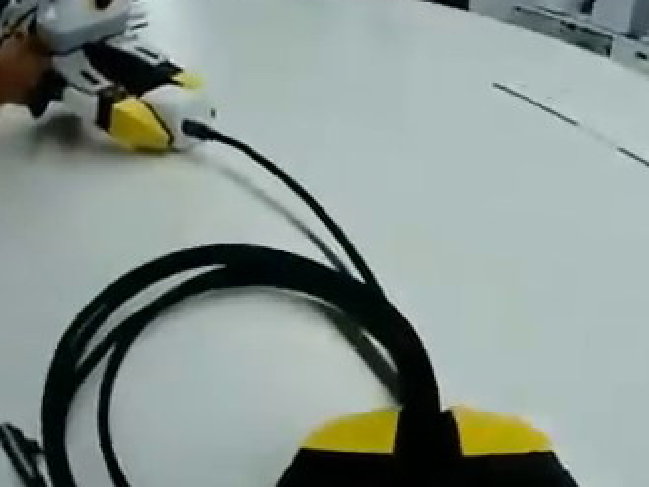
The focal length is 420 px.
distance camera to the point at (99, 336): 0.154 metres
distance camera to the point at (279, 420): 0.129 metres
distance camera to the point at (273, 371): 0.144 metres
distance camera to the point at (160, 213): 0.222 metres
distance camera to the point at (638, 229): 0.211 metres
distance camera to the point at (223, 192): 0.238 metres
